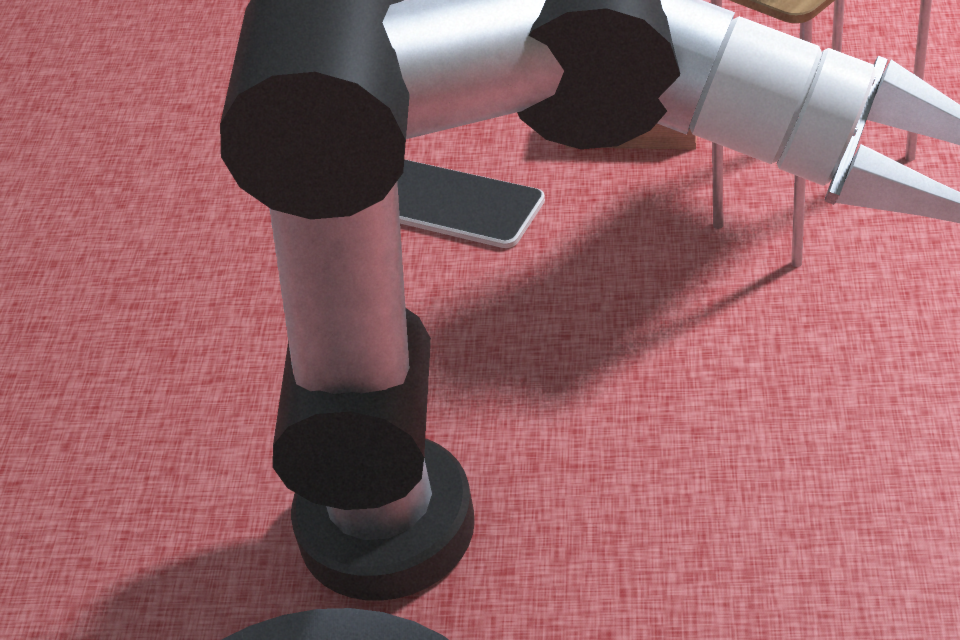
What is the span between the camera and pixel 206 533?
3.419 feet

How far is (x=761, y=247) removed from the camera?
117.9 centimetres

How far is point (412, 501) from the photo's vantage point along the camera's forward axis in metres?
0.969

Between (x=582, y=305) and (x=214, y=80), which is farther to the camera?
(x=214, y=80)

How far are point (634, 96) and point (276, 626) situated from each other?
401 mm

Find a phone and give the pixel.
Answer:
(466, 204)

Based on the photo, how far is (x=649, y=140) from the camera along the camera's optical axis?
1.273 meters

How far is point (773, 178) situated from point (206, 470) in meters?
0.505

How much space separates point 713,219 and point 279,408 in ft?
1.427

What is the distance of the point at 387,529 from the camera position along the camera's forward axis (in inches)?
38.22

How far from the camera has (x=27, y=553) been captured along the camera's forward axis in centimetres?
104.8

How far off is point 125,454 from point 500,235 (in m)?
0.334

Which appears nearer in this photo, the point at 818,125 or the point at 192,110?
the point at 818,125

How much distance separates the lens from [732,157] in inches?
49.54

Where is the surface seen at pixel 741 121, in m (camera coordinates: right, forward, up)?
(0.137, 0.802, 0.104)

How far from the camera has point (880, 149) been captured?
1.244 meters

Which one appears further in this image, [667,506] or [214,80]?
[214,80]

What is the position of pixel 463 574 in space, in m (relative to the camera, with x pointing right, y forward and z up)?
(-0.011, 0.993, -0.165)
